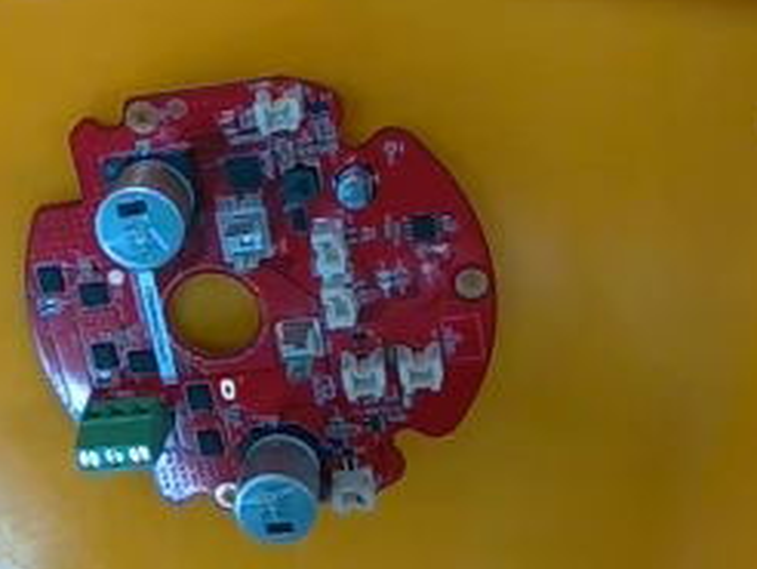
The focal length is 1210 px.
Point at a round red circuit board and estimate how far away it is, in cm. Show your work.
Pixel: (373, 293)
Opposite edges: (29, 293), (493, 293)
Apparent size = 493 - 29 = 464 px
Actual size ~ 9.0 cm
Distance from the camera = focal length * actual size / apparent size = 1210 * 9.0 / 464 = 23.5 cm
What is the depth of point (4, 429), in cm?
25.3
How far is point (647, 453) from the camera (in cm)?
26.1
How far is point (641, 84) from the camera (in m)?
0.233
